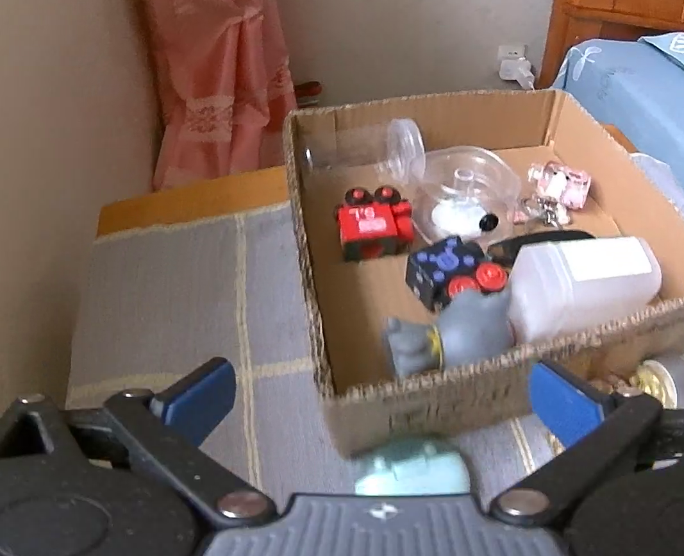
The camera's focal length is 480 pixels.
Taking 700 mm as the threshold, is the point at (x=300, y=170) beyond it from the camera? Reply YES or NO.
NO

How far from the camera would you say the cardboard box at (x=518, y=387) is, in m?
about 0.228 m

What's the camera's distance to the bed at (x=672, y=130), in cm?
about 66.7 cm

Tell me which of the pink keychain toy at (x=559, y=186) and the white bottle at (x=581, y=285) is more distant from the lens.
the pink keychain toy

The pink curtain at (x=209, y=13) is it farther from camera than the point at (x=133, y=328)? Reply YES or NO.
YES

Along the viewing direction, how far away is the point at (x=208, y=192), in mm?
about 409 mm

